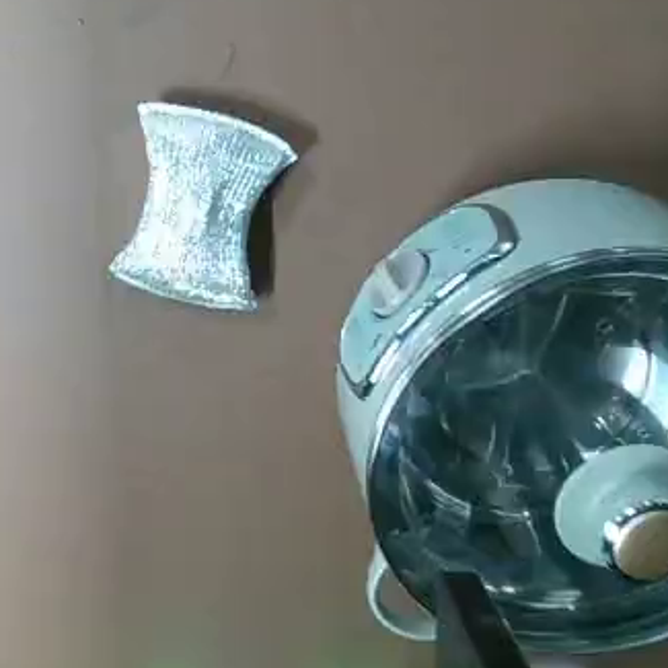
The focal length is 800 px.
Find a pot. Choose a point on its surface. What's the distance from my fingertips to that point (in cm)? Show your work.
Where the fingertips would meet: at (209, 580), depth ≈ 15.6 cm
Pot: at (595, 405), depth ≈ 48.9 cm
Ahead = object depth − fingertip depth = 48.9 − 15.6 = 33.3 cm
Right of the fingertips ≈ 21.9 cm
Down from the fingertips ≈ 1.0 cm
Straight-line distance = √(ahead² + right² + down²) = √(33.3² + 21.9² + 1.0²) = 39.9 cm
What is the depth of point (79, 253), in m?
0.50
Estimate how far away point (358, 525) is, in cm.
58.3
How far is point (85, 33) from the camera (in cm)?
45.1
